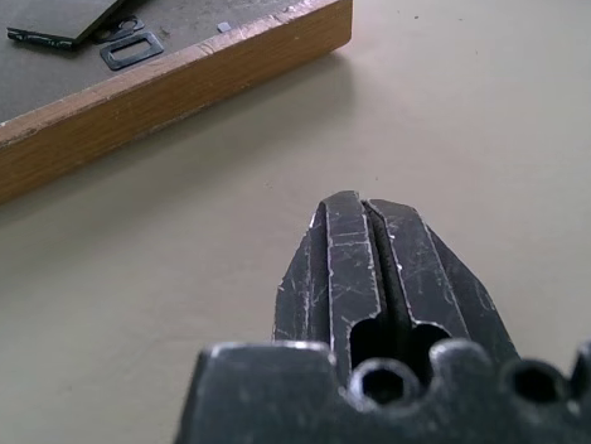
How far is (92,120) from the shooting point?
161 mm

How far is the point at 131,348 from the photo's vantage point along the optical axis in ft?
0.45

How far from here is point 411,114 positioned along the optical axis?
0.589 ft

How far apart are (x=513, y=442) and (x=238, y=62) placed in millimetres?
157

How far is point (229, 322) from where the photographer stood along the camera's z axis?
13.9 centimetres

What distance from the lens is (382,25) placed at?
21.5cm

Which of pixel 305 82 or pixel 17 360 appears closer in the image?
pixel 17 360

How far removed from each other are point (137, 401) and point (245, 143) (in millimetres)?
93

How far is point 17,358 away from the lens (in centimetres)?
13.8

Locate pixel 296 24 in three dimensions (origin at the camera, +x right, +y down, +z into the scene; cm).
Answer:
(0.1, -7.3, 18.0)

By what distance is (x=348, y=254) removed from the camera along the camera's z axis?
0.07m

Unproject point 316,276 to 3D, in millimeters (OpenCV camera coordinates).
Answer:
(3, 8, 74)

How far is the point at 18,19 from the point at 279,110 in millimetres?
105

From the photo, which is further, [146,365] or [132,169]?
[132,169]

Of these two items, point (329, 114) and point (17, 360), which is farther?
point (329, 114)

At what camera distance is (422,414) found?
54 millimetres

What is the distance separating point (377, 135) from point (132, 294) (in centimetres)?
9.6

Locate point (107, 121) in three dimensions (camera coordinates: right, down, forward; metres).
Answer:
(-0.061, -0.033, 0.164)

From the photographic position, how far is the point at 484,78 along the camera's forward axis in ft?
0.61

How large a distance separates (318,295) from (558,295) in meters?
0.09

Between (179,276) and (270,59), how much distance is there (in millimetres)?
88
